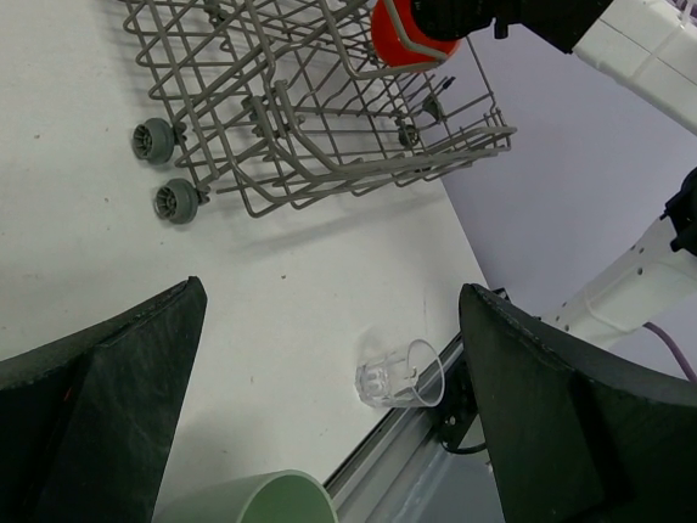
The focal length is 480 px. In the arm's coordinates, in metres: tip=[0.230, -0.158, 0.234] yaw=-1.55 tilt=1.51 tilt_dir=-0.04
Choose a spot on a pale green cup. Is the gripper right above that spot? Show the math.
Pale green cup: pixel (247, 502)
Going straight down, the gripper lands at: (52, 406)
Gap right in the picture ≈ 0.069 m
Gap up in the picture ≈ -0.047 m
Picture right, in the arm's axes = (cos(yaw), sin(yaw)) = (cos(-1.55), sin(-1.55)) = (0.021, -1.000)
Picture up, in the arm's axes = (-sin(yaw), cos(yaw)) = (1.000, 0.021)
Move = gap right × picture right + gap up × picture up = 0.069 × (0.021, -1.000) + (-0.047) × (1.000, 0.021) = (-0.046, -0.070) m
Goal = tip + move = (0.230, -0.158) + (-0.046, -0.070) = (0.184, -0.228) m
Length of the move = √((-0.046)² + (-0.070)²) = 0.084 m
Lined up (within 0.02 m)? 0.084 ≥ 0.02, so no
